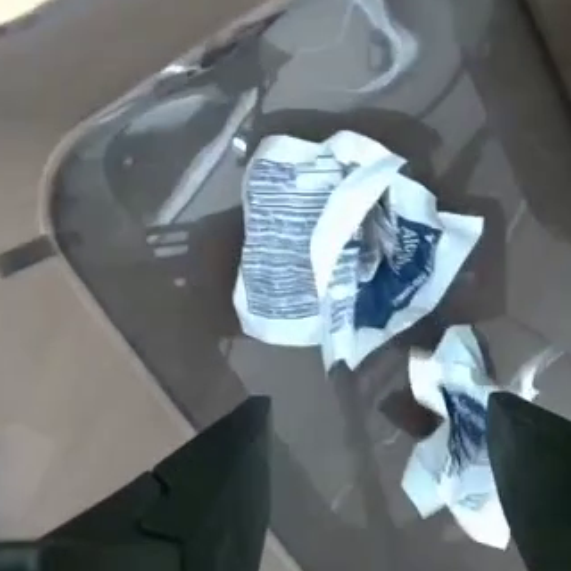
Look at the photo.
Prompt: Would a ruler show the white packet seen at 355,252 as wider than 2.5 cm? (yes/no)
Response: yes

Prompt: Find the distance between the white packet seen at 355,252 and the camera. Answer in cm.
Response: 12.2

